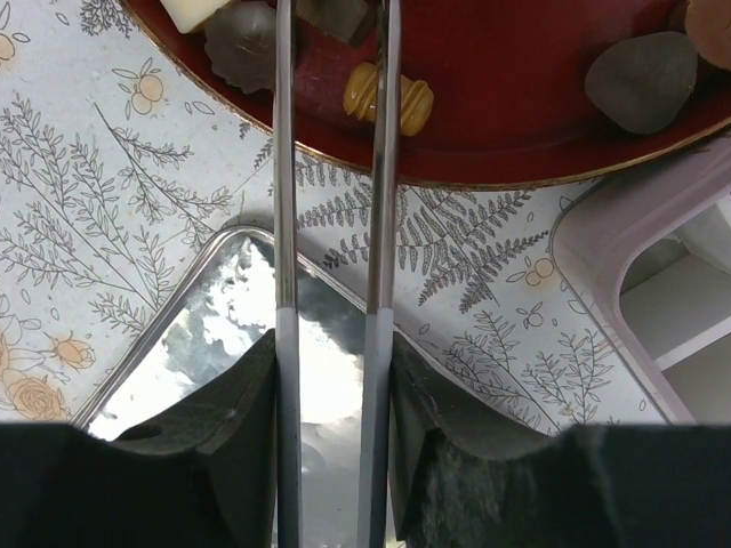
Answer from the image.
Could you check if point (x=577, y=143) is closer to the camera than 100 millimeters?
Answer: No
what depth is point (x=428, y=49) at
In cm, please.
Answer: 18 centimeters
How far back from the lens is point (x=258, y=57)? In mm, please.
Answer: 166 millimeters
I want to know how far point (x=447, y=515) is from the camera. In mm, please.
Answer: 66 millimeters
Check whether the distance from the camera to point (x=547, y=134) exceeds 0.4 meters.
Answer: No
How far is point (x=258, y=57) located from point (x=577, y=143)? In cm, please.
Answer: 12 centimeters
